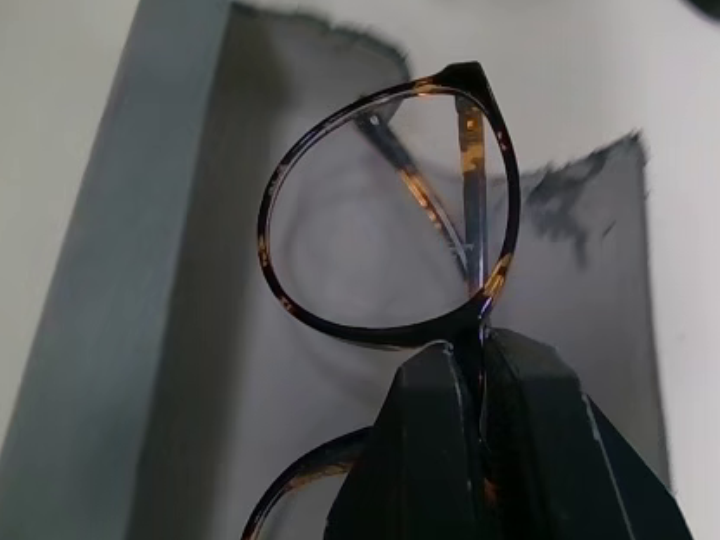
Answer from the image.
Prompt: Which is the far one, the spot at (338, 456) or the spot at (385, 419)? Reply in plain English.
Response: I think the spot at (338, 456).

